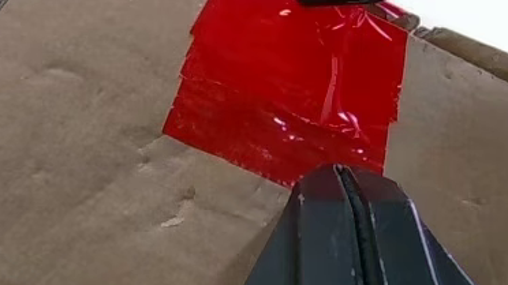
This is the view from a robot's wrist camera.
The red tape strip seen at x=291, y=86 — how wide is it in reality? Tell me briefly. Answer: About 0.047 m.
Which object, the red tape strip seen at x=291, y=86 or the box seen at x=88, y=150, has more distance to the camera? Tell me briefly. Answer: It would be the red tape strip.
